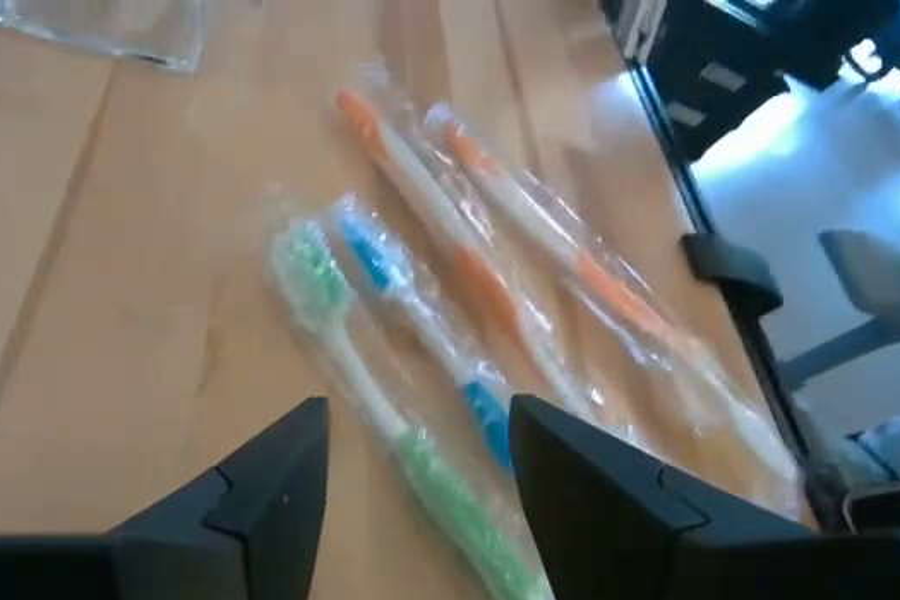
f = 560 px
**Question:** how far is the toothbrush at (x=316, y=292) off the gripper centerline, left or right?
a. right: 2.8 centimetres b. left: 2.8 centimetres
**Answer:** b

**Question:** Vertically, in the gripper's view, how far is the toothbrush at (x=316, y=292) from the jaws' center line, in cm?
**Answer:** up: 0.4 centimetres

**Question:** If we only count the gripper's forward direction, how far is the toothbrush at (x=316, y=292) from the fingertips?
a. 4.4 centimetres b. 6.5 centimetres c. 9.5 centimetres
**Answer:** b

